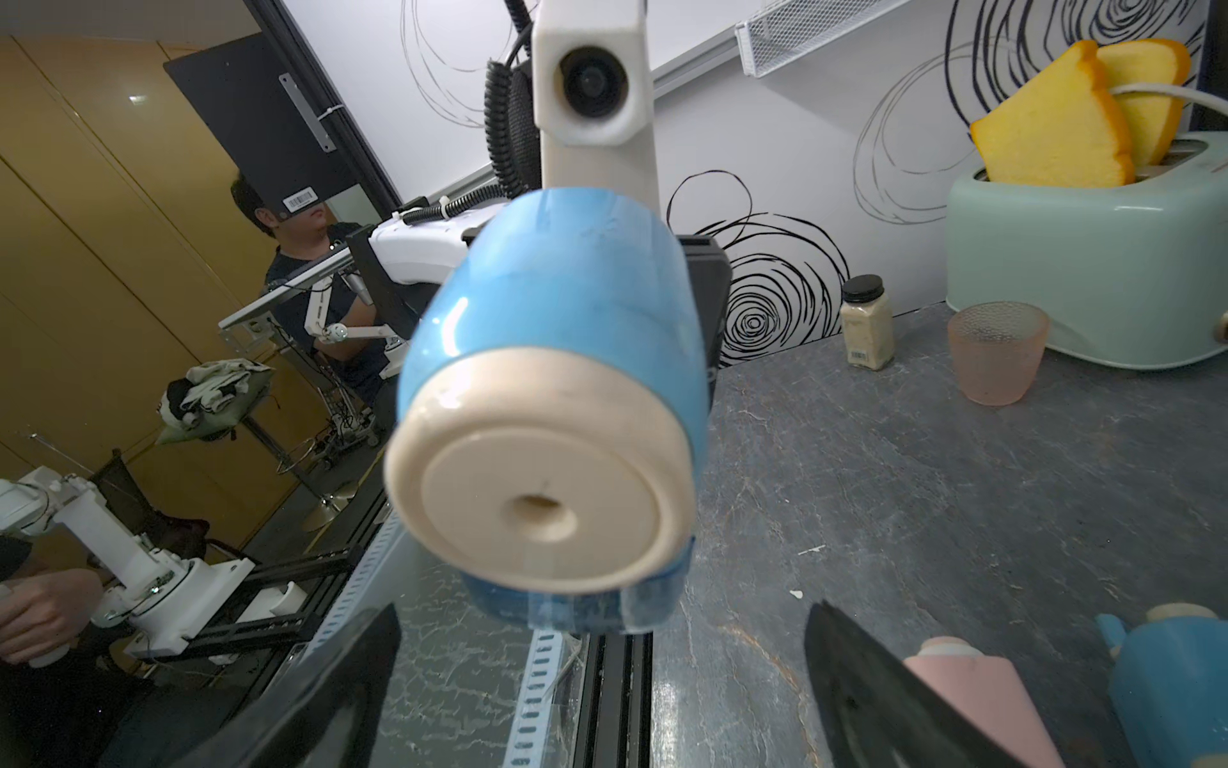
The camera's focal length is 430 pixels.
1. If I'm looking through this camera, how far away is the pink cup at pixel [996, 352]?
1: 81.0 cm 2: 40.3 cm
2
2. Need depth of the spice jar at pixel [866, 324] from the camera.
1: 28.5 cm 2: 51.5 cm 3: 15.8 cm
2
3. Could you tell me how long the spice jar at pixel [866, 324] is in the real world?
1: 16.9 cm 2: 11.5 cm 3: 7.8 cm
2
